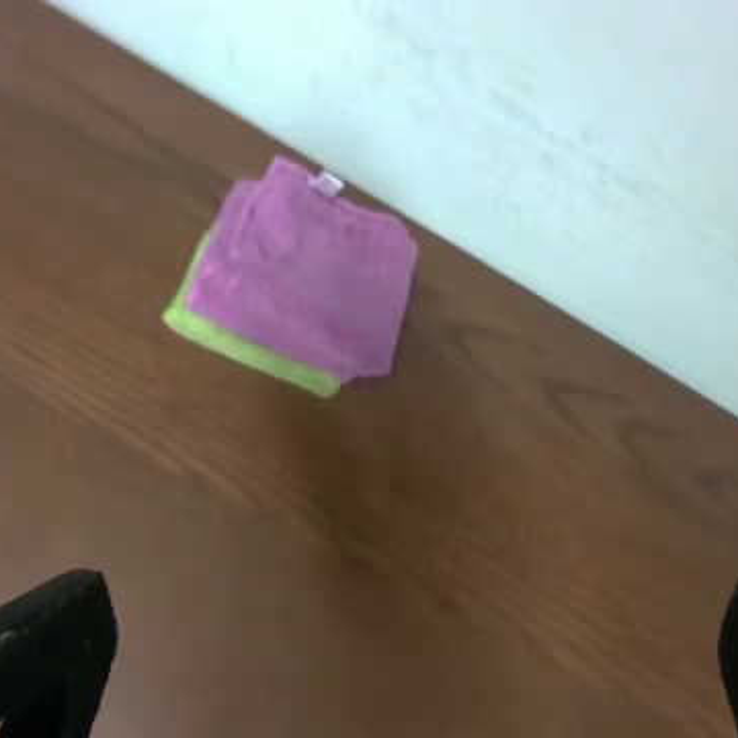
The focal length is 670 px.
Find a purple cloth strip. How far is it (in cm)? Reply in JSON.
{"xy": [308, 263], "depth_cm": 52.6}
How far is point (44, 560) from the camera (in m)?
0.437
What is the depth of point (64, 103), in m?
0.590
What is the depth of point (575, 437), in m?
0.658
